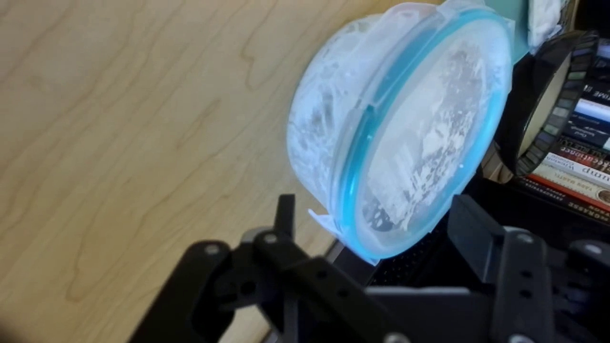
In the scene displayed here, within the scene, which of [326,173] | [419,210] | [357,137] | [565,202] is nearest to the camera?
[357,137]

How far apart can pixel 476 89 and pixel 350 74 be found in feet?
0.348

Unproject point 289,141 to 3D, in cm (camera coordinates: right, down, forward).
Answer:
(-1.4, -2.4, 26.0)

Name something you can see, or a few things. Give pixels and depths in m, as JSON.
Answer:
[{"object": "light wooden table", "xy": [119, 143], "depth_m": 0.188}, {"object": "teal tray", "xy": [518, 21], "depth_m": 0.381}, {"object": "dark bowl", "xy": [548, 109], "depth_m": 0.535}]

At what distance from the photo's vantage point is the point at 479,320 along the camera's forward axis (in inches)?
3.39

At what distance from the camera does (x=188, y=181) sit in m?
0.225

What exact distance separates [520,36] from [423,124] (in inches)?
10.43

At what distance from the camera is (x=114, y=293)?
0.744ft

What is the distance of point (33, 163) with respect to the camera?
6.58 inches

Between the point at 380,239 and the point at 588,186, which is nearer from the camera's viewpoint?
the point at 380,239

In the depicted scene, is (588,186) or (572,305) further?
(588,186)

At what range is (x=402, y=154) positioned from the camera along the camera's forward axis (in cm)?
22.5

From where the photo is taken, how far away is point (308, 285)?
0.088 meters

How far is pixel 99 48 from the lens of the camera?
0.538 feet

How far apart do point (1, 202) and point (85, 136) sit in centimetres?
4.7

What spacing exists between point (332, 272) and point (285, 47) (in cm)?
17.4

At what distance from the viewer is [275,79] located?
23.4cm

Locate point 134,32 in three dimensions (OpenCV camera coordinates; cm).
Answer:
(-8.4, -6.8, 17.0)
